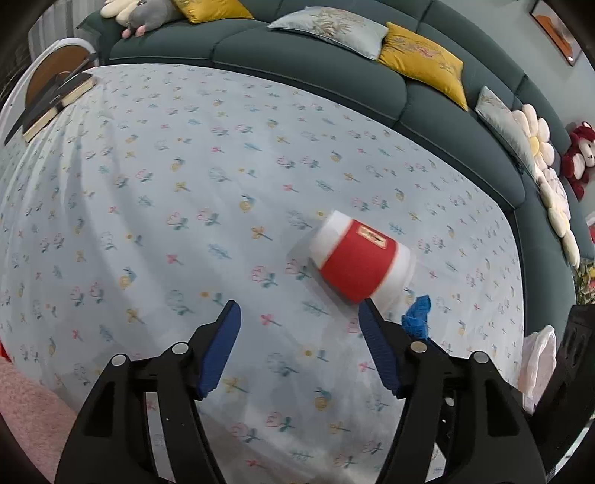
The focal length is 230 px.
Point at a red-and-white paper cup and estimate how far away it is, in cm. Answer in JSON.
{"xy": [360, 261], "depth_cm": 18.4}
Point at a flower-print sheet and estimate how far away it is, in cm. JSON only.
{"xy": [180, 190], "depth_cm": 21.2}
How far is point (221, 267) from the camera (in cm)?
19.1
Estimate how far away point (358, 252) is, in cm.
18.6
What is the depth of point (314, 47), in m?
0.585
